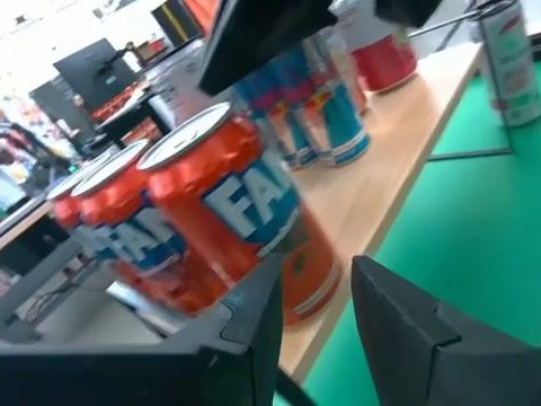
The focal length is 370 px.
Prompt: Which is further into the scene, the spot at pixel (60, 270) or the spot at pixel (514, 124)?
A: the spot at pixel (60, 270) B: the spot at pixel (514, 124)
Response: A: the spot at pixel (60, 270)

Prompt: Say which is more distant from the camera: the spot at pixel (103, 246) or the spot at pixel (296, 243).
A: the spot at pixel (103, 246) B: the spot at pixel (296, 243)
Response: A: the spot at pixel (103, 246)

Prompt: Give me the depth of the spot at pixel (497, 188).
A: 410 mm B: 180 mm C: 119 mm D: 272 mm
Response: A: 410 mm

